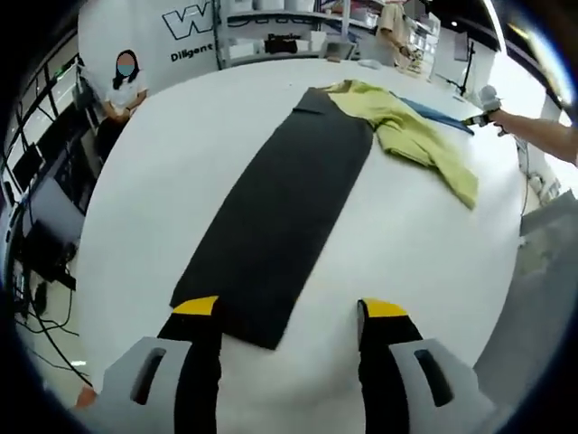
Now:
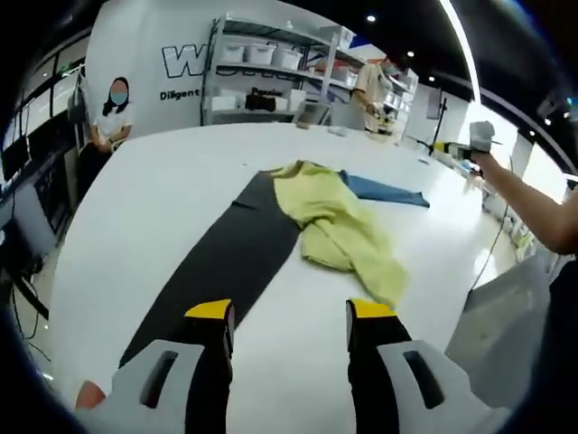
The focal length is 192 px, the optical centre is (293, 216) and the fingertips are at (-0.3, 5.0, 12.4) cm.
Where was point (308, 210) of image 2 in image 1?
[375, 113]
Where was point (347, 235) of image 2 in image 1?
[419, 137]
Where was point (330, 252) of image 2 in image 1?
[410, 147]
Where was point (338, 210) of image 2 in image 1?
[404, 115]
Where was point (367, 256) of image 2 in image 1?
[443, 156]
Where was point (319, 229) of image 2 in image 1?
[392, 128]
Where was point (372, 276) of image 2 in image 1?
[451, 174]
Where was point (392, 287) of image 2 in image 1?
[469, 187]
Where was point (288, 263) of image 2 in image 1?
[372, 156]
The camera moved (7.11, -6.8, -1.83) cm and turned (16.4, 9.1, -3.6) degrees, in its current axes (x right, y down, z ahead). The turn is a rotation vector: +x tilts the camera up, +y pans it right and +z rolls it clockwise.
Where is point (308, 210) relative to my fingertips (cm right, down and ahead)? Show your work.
In image 1: (375, 113)
Lens distortion: too large to triangulate
Depth by eye ≈ 33.7 cm
Right of the camera ≈ 2.6 cm
Down from the camera ≈ -1.2 cm
Offset = (right, down, depth) − fingertips = (2.6, -1.2, 33.7) − (-0.3, 5.0, 12.4) = (2.9, -6.2, 21.3) cm
Would the fingertips close on that exact spot? no
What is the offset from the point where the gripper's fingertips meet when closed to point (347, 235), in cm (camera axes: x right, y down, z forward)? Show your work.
In image 1: (419, 137)
Lens distortion: too large to triangulate
Depth by eye ≈ 30.3 cm
Right of the camera ≈ 8.7 cm
Down from the camera ≈ 3.0 cm
Offset = (right, down, depth) − fingertips = (8.7, 3.0, 30.3) − (-0.3, 5.0, 12.4) = (9.0, -2.0, 17.9) cm
Would the fingertips close on that exact spot? no
